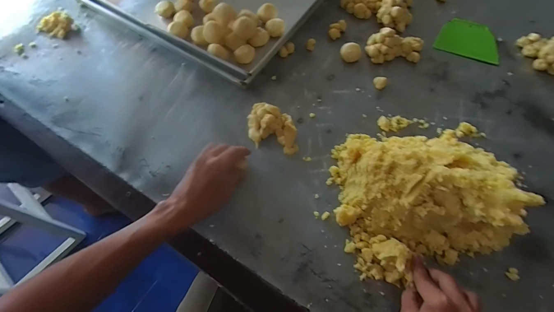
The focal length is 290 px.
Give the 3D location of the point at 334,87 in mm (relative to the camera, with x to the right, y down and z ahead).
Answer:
(113, -136, 564)

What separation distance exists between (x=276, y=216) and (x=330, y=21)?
0.45 metres

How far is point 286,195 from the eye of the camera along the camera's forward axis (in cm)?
45.9

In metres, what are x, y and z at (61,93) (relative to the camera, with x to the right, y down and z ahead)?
(-0.418, -0.121, 0.554)

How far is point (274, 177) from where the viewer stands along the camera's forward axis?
472 mm

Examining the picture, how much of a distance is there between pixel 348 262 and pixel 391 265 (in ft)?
0.19

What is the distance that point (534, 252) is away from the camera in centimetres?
42.3

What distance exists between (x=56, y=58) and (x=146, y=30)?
0.637ft

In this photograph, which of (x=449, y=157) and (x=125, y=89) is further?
(x=125, y=89)

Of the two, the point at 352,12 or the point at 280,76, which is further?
the point at 352,12

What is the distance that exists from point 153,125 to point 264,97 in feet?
0.69

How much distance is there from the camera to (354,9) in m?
0.64

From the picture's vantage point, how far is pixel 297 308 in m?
0.38

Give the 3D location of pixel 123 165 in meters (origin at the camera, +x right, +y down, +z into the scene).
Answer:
(-0.259, 0.016, 0.482)

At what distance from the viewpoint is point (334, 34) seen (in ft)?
2.02

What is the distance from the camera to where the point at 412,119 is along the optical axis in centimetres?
52.4

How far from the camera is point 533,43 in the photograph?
59.4 cm

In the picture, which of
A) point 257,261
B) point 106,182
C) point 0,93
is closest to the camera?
point 257,261

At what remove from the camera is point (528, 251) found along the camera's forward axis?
1.377 feet

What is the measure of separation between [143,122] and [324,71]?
36.4 centimetres

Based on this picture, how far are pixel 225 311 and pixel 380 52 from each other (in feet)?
1.88

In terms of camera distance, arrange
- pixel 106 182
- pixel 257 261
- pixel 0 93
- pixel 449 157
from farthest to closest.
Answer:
pixel 0 93
pixel 106 182
pixel 257 261
pixel 449 157

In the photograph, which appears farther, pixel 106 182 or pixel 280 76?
pixel 280 76
